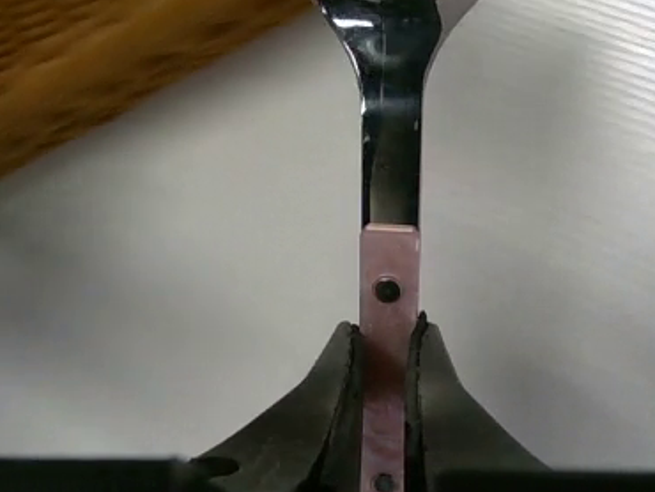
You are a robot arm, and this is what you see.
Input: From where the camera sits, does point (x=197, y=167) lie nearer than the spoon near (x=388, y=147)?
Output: No
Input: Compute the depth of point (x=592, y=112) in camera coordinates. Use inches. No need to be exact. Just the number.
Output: 9
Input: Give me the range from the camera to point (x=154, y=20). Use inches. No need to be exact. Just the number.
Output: 9
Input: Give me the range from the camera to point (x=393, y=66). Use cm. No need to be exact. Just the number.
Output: 12
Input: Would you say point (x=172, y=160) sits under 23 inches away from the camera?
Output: Yes
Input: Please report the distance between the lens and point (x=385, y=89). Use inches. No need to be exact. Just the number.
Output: 5
